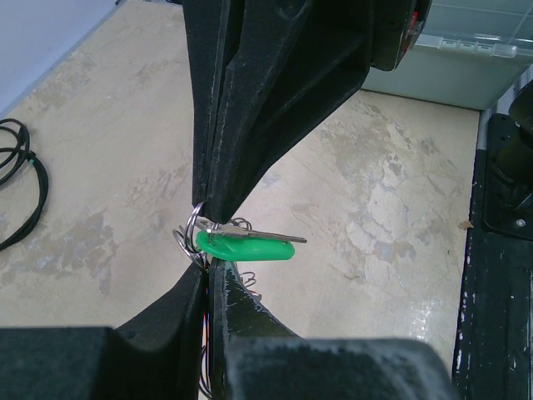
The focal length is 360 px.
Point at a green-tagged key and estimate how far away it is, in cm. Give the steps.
Location: (231, 249)
Opposite edges: (197, 243), (292, 255)
Span in pixels = √((292 - 197)² + (255 - 243)²) = 96 px
Actual span ≈ 3.9 cm
Depth = focal length · actual span / span in pixels = 360 · 3.9 / 96 = 14.6 cm
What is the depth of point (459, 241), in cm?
41.7
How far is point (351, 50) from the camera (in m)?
0.11
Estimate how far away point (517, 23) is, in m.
0.41
